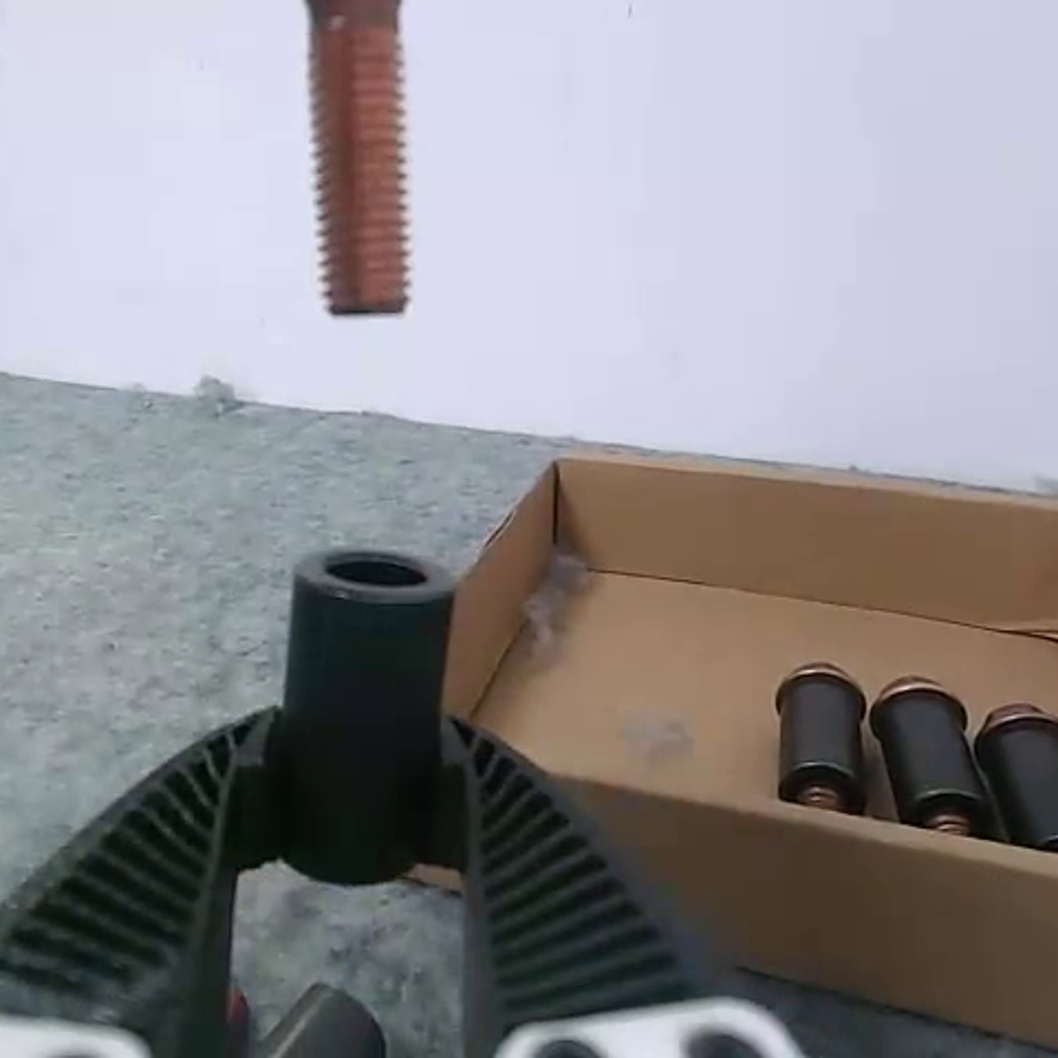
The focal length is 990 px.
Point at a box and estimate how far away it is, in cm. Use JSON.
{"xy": [695, 660], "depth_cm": 30.2}
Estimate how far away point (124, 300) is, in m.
0.549
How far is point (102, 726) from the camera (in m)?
0.286
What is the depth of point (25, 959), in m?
0.080
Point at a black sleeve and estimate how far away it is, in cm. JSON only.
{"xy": [364, 702], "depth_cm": 11.0}
